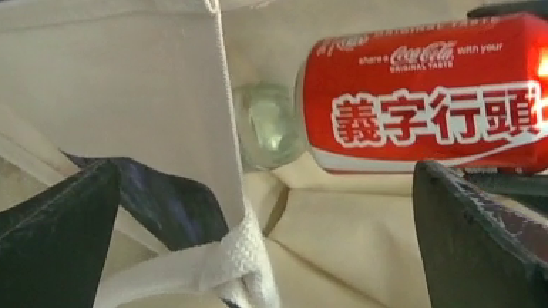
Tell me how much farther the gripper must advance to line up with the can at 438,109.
Looks like 0.05 m.
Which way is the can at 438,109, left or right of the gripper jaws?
Confirmed: right.
